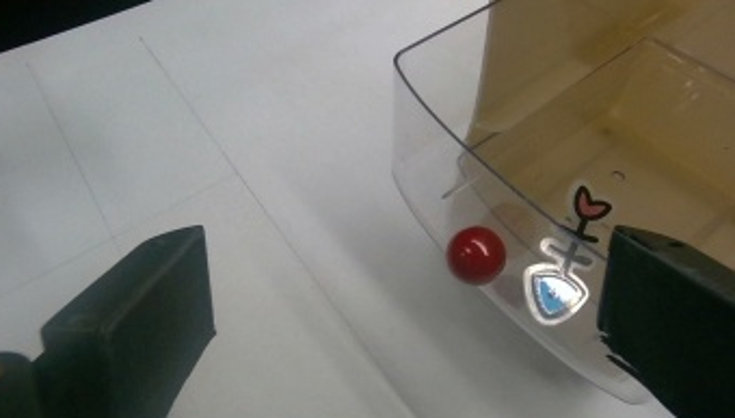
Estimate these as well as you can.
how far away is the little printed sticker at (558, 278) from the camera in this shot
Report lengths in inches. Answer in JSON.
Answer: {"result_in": 6.3}
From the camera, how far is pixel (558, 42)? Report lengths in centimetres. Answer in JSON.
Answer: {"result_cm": 21.2}
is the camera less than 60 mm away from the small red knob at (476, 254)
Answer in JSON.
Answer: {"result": false}
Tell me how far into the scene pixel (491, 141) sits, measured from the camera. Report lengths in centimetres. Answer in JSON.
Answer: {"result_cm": 23.1}
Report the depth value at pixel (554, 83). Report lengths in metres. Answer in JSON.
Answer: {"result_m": 0.229}
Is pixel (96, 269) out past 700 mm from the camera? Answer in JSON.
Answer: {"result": false}
